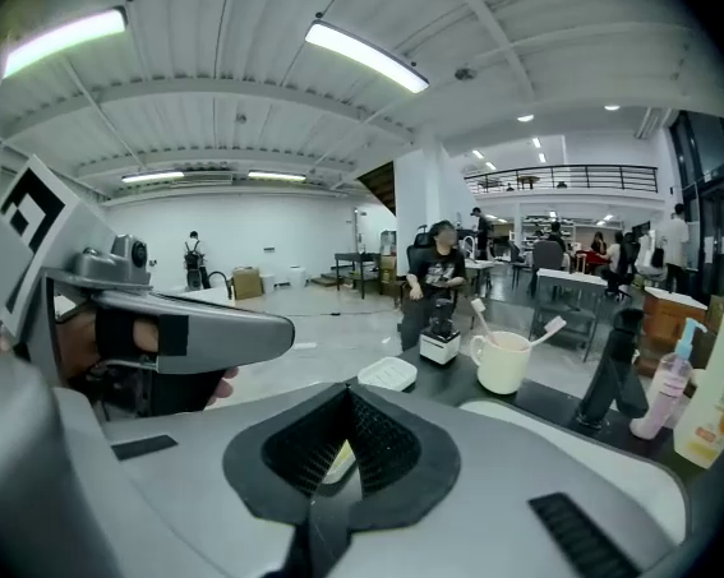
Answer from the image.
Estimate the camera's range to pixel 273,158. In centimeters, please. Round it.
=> about 302 centimeters
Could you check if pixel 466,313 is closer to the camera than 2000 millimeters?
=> no
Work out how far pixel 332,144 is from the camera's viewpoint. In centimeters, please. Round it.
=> about 300 centimeters
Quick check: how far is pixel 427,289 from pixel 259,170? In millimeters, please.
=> about 3870 millimeters
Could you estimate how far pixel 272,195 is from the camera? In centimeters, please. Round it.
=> about 447 centimeters
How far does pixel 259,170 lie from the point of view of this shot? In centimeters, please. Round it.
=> about 325 centimeters
